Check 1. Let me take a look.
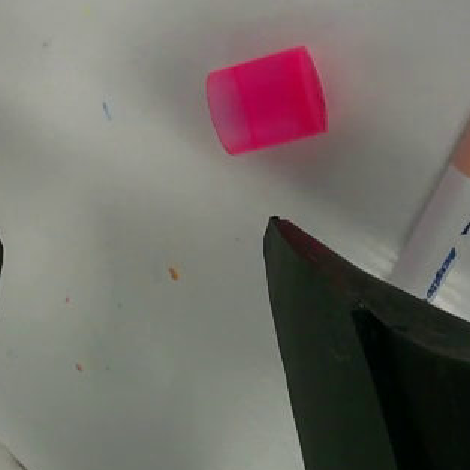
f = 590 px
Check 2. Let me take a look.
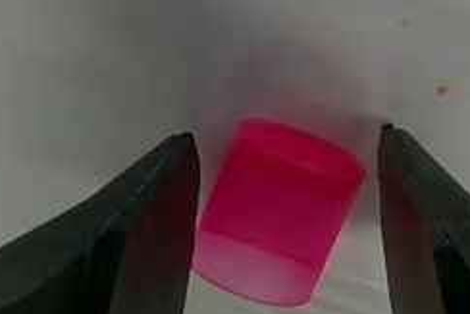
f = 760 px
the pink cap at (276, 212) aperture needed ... 26 mm
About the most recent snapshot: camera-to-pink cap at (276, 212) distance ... 145 mm
